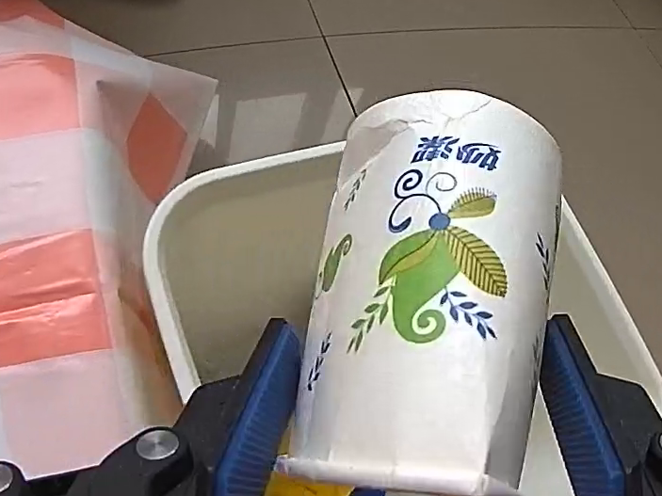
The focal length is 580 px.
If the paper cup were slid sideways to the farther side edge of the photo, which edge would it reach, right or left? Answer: left
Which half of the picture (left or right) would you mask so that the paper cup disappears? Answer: right
